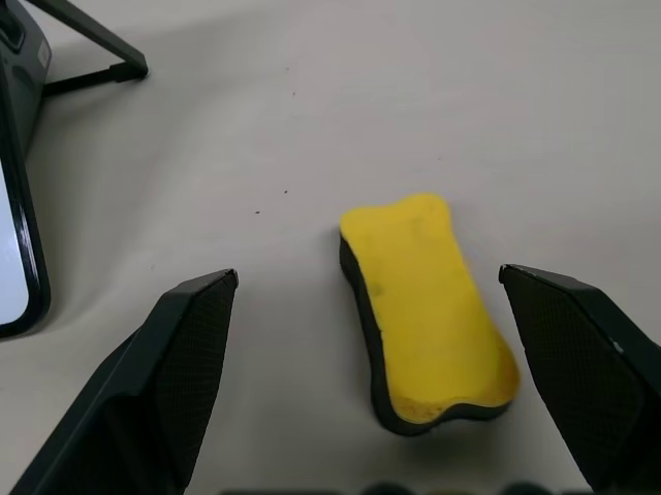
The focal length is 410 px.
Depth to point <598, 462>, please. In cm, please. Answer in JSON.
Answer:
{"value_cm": 6.8}
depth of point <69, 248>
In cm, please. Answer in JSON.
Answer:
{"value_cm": 14.0}
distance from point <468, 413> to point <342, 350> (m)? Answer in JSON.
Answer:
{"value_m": 0.036}
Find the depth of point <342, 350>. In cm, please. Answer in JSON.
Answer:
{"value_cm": 11.5}
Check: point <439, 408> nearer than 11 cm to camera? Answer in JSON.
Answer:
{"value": true}
